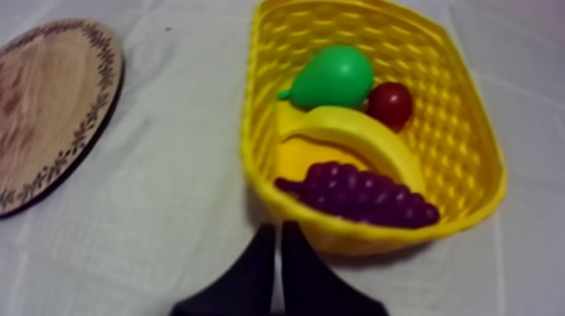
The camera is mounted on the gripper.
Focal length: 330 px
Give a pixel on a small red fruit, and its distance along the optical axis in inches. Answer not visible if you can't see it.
<390, 103>, 11.5 in

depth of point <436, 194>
Roughly 10.1 in from the viewpoint.

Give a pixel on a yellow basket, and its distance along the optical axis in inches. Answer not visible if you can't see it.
<471, 126>, 9.2 in

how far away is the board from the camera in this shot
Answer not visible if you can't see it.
It's about 11.5 in away.

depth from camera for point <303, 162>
Close to 11.3 in.

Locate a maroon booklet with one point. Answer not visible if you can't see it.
not visible

